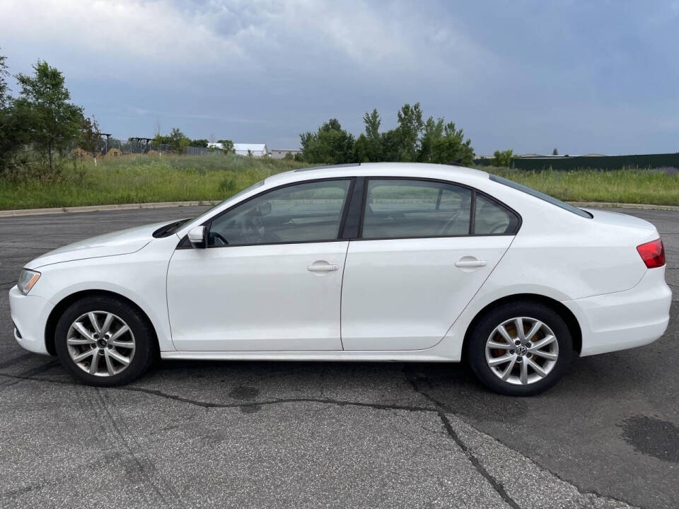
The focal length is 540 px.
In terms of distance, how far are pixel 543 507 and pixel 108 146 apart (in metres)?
43.7

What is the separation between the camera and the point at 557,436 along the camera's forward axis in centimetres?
319

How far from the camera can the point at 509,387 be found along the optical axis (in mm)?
3666

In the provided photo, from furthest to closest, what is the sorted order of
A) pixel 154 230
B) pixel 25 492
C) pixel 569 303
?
1. pixel 154 230
2. pixel 569 303
3. pixel 25 492

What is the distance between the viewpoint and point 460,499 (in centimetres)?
259

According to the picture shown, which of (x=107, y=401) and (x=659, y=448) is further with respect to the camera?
(x=107, y=401)

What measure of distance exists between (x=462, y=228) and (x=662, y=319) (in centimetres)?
148

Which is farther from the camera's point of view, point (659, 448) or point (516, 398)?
point (516, 398)

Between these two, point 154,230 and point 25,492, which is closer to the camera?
point 25,492

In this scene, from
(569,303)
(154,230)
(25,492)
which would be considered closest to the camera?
(25,492)

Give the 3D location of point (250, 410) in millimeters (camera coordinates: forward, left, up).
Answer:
(3557, 581, -1021)

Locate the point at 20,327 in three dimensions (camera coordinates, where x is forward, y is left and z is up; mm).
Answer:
(3986, 2344, -537)

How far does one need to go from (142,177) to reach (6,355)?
2117 centimetres

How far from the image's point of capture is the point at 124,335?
12.7ft

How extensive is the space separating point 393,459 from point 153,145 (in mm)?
56089

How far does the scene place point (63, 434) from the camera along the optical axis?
324 centimetres

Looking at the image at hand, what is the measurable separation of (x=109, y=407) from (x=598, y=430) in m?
3.11

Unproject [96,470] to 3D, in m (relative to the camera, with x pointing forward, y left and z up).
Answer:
(2.86, 1.28, -1.14)

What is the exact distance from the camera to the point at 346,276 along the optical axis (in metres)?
3.58

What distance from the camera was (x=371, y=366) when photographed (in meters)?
4.32

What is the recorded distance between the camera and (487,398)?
3701 millimetres

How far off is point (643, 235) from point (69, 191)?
800 inches

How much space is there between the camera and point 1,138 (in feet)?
61.0
